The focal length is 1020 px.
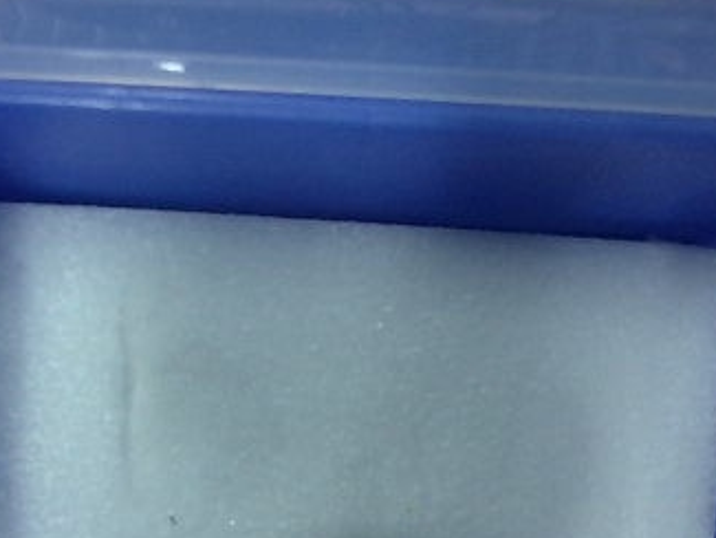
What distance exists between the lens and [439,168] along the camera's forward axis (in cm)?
20.2

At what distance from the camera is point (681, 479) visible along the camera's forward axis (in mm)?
230

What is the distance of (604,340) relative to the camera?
8.96 inches

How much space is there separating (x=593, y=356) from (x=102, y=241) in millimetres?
111

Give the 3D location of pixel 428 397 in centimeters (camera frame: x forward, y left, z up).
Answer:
(22.6, -1.5, -2.9)

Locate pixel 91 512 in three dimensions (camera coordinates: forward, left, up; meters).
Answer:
(0.222, 0.059, -0.054)

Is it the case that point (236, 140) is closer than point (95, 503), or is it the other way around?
point (236, 140)

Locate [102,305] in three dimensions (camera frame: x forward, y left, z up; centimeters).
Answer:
(22.1, 5.6, -0.8)

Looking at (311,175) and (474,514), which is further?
(474,514)

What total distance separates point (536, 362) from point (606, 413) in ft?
0.064

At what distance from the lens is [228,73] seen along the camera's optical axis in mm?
182

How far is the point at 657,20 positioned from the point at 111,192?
0.377ft

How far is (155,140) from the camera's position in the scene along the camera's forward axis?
19.4 cm

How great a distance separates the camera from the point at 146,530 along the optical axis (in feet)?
0.733

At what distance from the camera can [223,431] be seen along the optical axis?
0.223 meters

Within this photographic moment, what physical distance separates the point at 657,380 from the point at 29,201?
14.4cm

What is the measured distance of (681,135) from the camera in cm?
19.0

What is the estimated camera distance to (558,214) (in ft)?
0.725

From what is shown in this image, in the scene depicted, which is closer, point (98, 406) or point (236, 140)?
point (236, 140)

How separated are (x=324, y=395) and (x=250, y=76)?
0.076m

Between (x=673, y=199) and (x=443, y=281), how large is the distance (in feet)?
0.163
